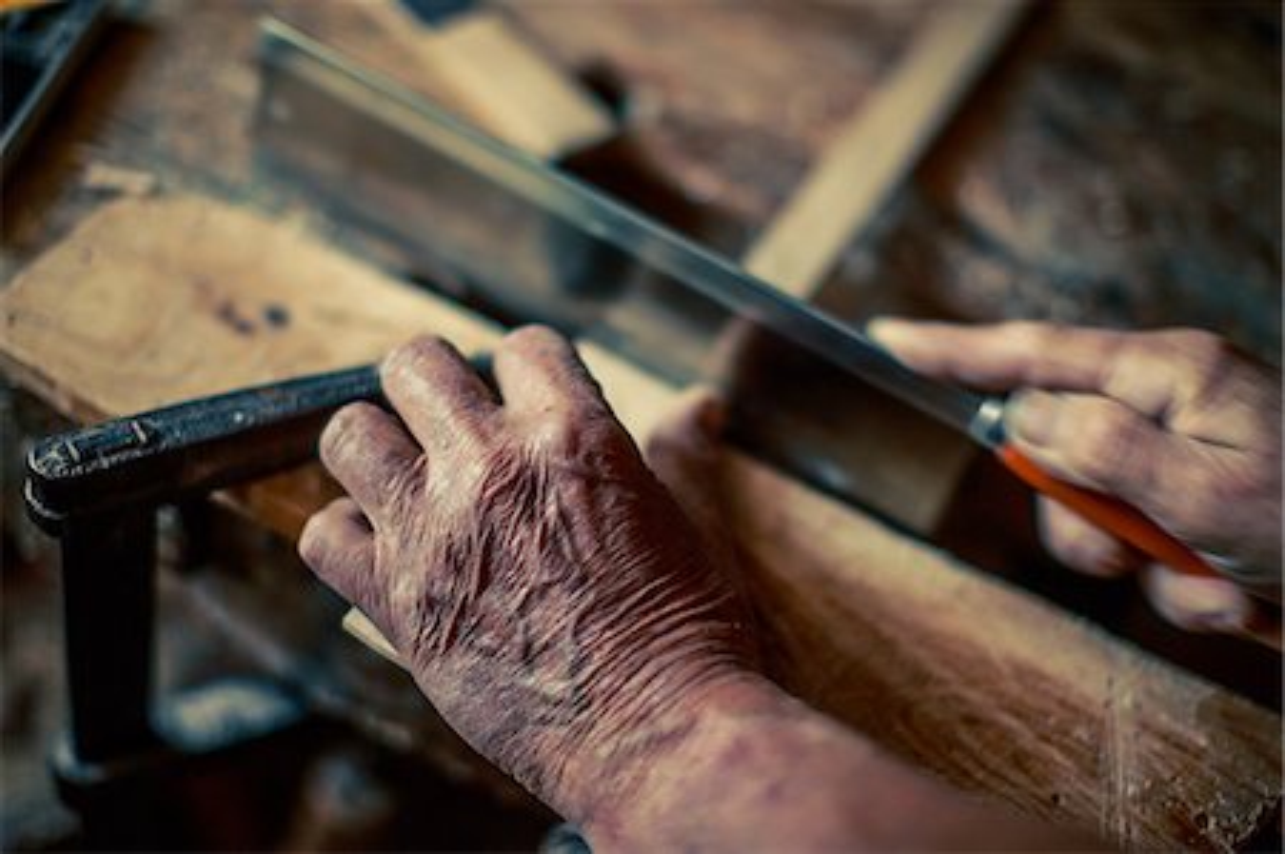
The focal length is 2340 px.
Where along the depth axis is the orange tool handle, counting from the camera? About 64.5 centimeters.
